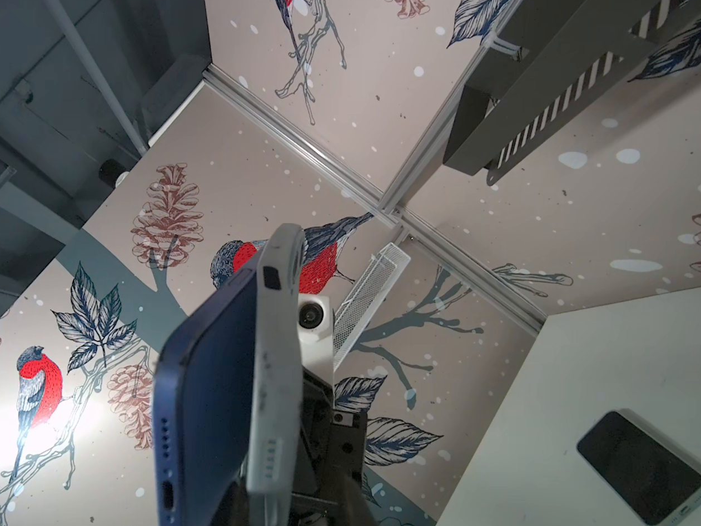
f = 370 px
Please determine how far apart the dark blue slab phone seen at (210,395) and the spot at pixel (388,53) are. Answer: Approx. 631 mm.
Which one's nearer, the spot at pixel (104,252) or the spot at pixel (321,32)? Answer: The spot at pixel (321,32).
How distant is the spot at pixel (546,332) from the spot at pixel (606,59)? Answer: Approx. 626 mm.
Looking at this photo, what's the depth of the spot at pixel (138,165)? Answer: Approx. 819 mm.
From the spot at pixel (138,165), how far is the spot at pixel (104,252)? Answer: Approx. 205 mm.
